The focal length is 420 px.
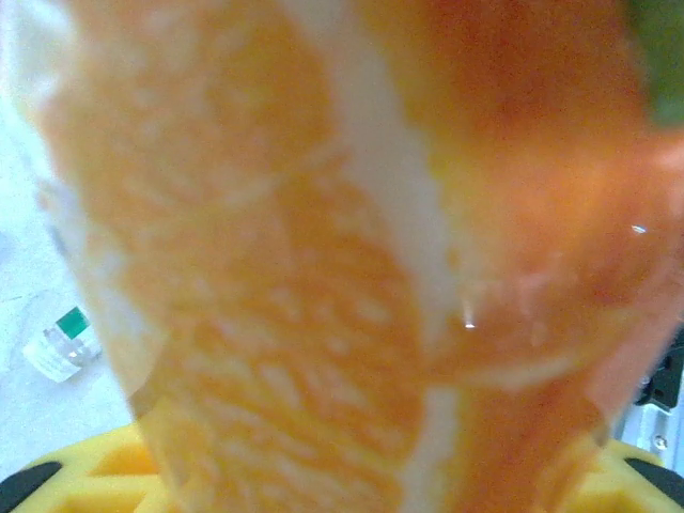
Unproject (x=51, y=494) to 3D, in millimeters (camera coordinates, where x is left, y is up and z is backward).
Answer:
(37, -31, -55)

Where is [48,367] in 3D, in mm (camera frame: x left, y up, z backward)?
(214, -81, -309)

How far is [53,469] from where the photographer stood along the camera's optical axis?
6.1cm

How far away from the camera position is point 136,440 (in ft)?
0.230

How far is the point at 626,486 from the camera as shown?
55mm

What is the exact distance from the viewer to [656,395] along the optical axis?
1.223 ft

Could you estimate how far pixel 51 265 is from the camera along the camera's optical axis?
0.395 meters

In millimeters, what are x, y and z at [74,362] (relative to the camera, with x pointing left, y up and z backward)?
(202, -81, -320)

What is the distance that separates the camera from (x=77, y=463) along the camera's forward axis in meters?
0.062

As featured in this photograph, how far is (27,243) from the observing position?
406 mm

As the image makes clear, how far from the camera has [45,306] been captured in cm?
37.3

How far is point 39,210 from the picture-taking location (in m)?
0.429

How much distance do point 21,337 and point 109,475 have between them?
0.381 m
